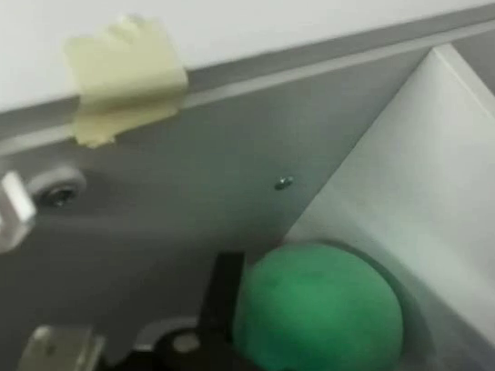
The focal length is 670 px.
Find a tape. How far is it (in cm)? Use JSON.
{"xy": [127, 70], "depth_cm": 13.7}
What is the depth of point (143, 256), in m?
0.214
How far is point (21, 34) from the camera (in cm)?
12.8
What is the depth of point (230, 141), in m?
0.183
